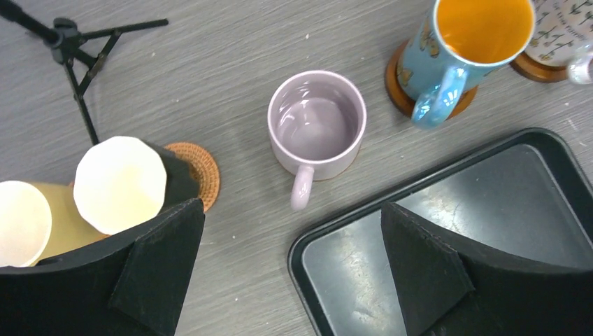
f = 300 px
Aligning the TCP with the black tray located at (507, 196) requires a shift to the right.
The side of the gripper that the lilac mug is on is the right.
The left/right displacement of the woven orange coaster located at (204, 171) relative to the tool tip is 4.3 in left.
